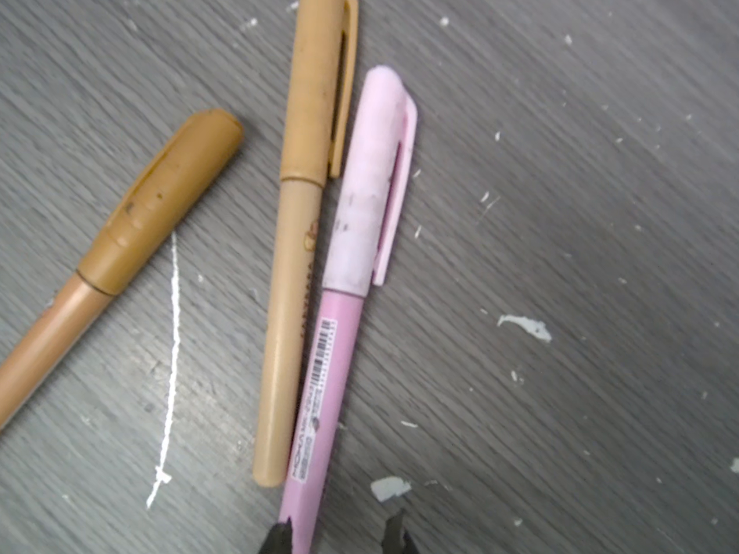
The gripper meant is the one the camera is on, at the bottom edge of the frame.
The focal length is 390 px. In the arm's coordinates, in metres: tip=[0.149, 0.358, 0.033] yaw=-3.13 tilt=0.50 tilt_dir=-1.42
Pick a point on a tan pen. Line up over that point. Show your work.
Tan pen: pixel (196, 154)
Where the gripper would land: (343, 500)
Gap right in the image ≈ -0.039 m
Gap up in the image ≈ 0.092 m
Image right, in the arm's axes = (cos(yaw), sin(yaw)) = (cos(-3.13), sin(-3.13)) = (-1.000, -0.012)
Image up, in the arm's axes = (-sin(yaw), cos(yaw)) = (0.012, -1.000)
Move = gap right · image right + gap up · image up = -0.039 · (-1.000, -0.012) + 0.092 · (0.012, -1.000) = (0.040, -0.092) m
Target = tip + move = (0.149, 0.358) + (0.040, -0.092) = (0.189, 0.266) m
Length of the move = √(0.040² + (-0.092)²) = 0.100 m
Lined up before moving (within 0.02 m)? 0.100 ≥ 0.02, so no
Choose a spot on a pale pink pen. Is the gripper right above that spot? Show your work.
Pale pink pen: pixel (378, 162)
Where the gripper would land: (343, 500)
Gap right in the image ≈ 0.010 m
Gap up in the image ≈ 0.091 m
Image right, in the arm's axes = (cos(yaw), sin(yaw)) = (cos(-3.13), sin(-3.13)) = (-1.000, -0.012)
Image up, in the arm's axes = (-sin(yaw), cos(yaw)) = (0.012, -1.000)
Move = gap right · image right + gap up · image up = 0.010 · (-1.000, -0.012) + 0.091 · (0.012, -1.000) = (-0.009, -0.091) m
Target = tip + move = (0.149, 0.358) + (-0.009, -0.091) = (0.140, 0.267) m
Length of the move = √((-0.009)² + (-0.091)²) = 0.091 m
Lined up (within 0.02 m)? 0.091 ≥ 0.02, so no
